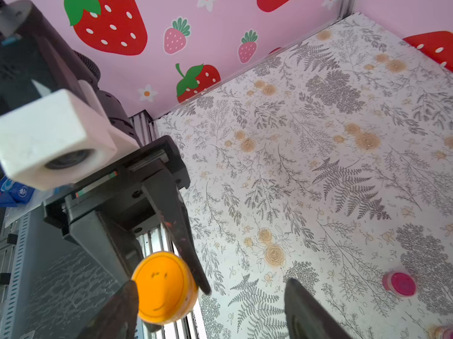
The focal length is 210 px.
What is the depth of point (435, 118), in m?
0.43
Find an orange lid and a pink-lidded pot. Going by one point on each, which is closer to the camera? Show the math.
Orange lid: at (163, 278), depth ≈ 10.7 cm
Pink-lidded pot: at (399, 282), depth ≈ 31.9 cm
Comparison: 10.7 < 31.9
Closer to the camera: orange lid
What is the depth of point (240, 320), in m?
0.39
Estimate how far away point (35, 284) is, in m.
0.56
